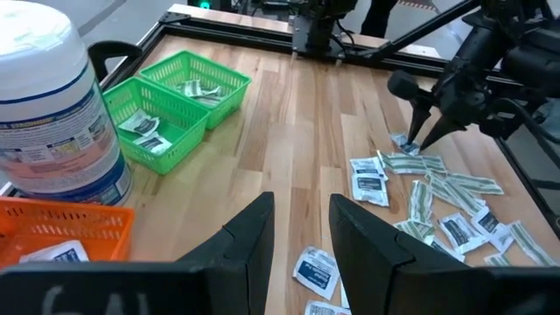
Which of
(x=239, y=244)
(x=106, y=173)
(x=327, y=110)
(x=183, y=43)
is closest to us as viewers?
(x=239, y=244)

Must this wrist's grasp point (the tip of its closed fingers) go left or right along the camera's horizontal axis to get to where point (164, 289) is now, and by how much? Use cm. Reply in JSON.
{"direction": "left", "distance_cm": 2.4}

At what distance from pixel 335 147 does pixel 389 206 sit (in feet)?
0.439

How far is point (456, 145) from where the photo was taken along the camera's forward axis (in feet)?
1.771

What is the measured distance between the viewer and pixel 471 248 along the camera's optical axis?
0.386 m

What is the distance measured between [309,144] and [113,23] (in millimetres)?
2842

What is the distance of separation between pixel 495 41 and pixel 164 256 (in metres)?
0.517

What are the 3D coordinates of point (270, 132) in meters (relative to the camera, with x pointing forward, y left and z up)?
(0.495, 0.019, 0.049)

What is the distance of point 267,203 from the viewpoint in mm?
94

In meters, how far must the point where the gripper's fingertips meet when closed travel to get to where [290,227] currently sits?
0.273

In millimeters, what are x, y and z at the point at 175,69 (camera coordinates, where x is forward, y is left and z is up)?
(525, 197, 169)

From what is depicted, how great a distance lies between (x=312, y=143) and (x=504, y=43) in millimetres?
305

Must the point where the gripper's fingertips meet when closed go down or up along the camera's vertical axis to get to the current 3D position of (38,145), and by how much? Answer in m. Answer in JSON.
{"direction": "up", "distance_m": 0.032}

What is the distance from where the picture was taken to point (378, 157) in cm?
48.1

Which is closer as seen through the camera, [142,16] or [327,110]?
[327,110]

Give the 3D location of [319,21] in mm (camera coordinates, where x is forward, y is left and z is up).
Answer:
(635, -86, 313)

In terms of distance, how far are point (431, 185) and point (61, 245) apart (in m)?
0.508

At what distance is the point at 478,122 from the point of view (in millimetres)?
442

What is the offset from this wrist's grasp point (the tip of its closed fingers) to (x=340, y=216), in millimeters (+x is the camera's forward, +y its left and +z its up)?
(-19, -9, 1)

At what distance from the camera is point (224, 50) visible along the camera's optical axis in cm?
66.8

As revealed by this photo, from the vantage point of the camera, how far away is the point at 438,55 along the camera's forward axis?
0.790 m

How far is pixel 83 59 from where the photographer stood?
0.246 m

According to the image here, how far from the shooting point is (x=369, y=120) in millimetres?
557

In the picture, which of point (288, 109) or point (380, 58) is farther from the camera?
point (380, 58)

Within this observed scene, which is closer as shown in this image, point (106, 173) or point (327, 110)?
point (106, 173)

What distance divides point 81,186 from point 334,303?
0.299 metres

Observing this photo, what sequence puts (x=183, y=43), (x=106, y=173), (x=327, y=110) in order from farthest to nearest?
1. (x=183, y=43)
2. (x=327, y=110)
3. (x=106, y=173)
